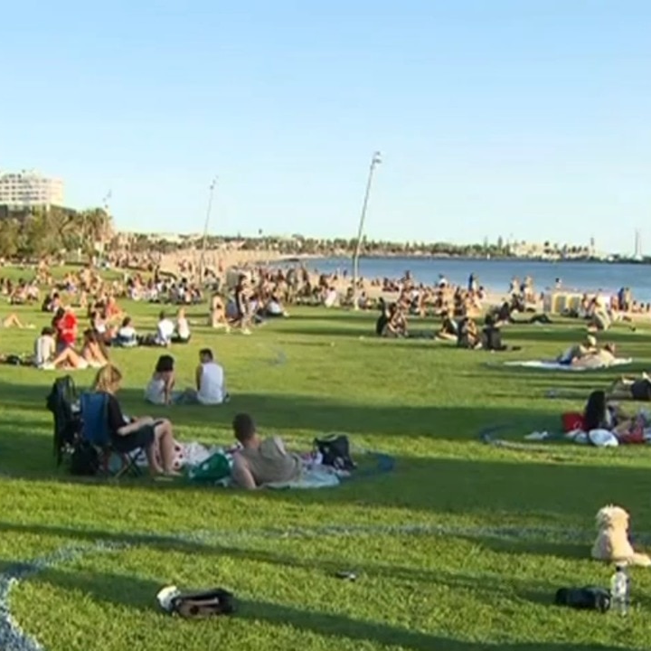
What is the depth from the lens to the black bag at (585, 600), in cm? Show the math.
Edges: (554, 594), (610, 600)
Real span across the line of sight ≈ 38.7 cm
Span in the image = √((610 - 554)² + (600 - 594)²) = 56 px
Focal length ≈ 1090 px
Distance = focal length × real span / span in the image = 1090 × 38.7 / 56 = 753.3 cm
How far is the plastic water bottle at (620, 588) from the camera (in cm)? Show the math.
Edges: (620, 563), (620, 613)
Real span across the line of sight ≈ 34.8 cm
Span in the image = 613 - 563 = 50 px
Distance = focal length × real span / span in the image = 1090 × 34.8 / 50 = 758.6 cm
